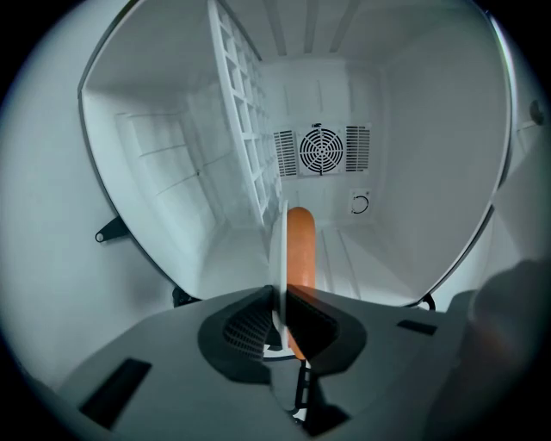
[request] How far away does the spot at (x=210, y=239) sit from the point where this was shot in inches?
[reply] 10.9 in
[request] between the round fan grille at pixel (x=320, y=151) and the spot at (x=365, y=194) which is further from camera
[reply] the spot at (x=365, y=194)
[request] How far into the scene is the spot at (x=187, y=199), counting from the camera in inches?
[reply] 8.6 in
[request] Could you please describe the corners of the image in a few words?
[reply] Dark, with rounded vignetting
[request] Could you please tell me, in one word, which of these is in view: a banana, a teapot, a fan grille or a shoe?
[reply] Grille
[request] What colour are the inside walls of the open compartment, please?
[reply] White or pale grey
